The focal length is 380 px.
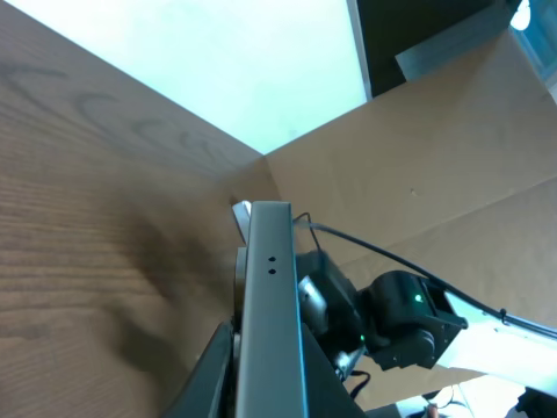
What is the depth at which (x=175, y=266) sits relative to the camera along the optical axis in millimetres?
491

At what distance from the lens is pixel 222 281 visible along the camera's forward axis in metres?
0.60

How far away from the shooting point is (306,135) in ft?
3.81

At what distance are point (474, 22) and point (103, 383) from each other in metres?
1.20

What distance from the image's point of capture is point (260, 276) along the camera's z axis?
8.9cm

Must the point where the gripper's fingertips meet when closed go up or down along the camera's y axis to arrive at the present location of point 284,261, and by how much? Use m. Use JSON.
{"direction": "up", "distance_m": 0.021}

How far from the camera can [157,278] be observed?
1.459 feet

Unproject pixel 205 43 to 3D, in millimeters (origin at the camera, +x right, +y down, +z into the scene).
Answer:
(-117, -266, 605)

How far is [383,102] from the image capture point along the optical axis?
109.3cm

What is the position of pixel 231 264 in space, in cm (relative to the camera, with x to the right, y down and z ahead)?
(-8.2, 9.6, 65.9)

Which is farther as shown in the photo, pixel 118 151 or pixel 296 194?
pixel 296 194

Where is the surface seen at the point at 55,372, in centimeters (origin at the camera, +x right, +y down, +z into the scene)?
(-16.8, 12.3, 28.0)

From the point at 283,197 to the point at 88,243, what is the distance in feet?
2.69

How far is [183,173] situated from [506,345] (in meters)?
0.50

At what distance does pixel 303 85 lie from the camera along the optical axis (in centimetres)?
86.4

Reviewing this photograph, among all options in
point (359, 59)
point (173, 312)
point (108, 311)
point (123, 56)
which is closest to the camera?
point (108, 311)

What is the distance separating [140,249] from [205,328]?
0.14 meters

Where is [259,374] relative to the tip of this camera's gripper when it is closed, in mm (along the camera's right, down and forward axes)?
(-2, -4, -27)

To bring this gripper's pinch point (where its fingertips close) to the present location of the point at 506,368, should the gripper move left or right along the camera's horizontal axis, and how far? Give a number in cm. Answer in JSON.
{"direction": "right", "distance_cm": 20.9}

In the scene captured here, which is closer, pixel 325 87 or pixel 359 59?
pixel 359 59

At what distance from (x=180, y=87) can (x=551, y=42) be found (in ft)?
10.41

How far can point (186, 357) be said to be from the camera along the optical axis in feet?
1.42

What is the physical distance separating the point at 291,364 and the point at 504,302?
1053 millimetres

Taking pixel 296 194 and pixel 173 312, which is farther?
pixel 296 194

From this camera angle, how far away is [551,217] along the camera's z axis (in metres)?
0.93

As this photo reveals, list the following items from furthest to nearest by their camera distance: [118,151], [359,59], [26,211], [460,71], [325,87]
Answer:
[460,71]
[325,87]
[359,59]
[118,151]
[26,211]

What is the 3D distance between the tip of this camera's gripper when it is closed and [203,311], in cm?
43.9
